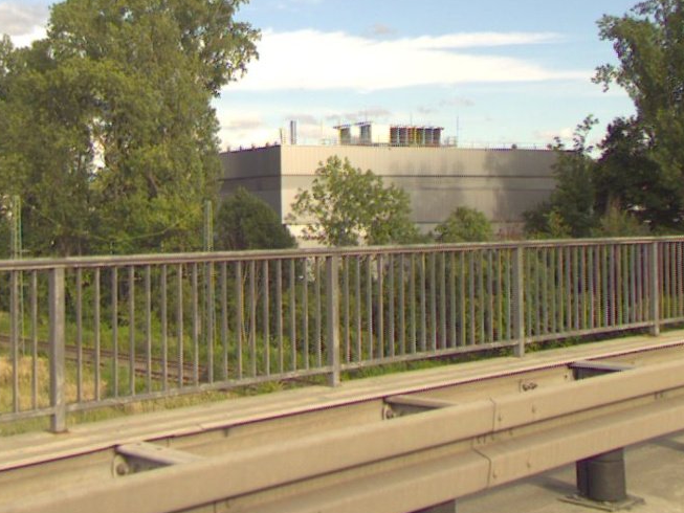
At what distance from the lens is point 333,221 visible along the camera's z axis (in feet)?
246

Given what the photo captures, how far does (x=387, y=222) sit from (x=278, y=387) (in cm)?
1968

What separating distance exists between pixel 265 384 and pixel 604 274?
151 ft

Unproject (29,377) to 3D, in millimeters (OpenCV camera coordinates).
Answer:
(-17674, 6728, 57371)

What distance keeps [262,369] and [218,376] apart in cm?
540

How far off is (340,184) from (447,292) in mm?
65613

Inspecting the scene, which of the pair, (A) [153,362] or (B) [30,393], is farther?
(A) [153,362]

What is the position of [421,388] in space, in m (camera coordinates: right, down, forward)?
(4.22, 7.36, 63.20)

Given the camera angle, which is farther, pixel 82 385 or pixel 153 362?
pixel 153 362

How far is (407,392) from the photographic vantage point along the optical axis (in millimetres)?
63527

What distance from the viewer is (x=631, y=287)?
11134 mm

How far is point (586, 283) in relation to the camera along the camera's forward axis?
10555 mm

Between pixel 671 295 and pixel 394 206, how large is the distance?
60.8 meters

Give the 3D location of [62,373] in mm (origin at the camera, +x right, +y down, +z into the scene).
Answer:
(-14921, 6124, 54330)

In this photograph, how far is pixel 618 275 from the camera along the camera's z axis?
11.0 meters

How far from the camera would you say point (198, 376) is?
6632cm

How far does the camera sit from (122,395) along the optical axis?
49773 mm

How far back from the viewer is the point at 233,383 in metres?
57.7

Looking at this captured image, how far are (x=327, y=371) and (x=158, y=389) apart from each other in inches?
725

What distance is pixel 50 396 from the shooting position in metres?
52.0
